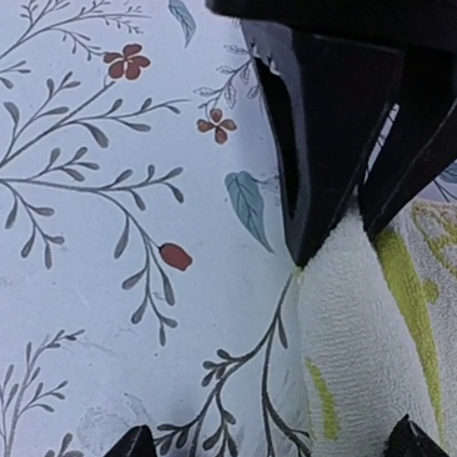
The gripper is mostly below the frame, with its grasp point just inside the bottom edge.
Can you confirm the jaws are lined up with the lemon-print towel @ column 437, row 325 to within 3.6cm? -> no
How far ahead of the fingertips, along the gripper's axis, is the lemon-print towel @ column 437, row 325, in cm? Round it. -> approximately 5cm
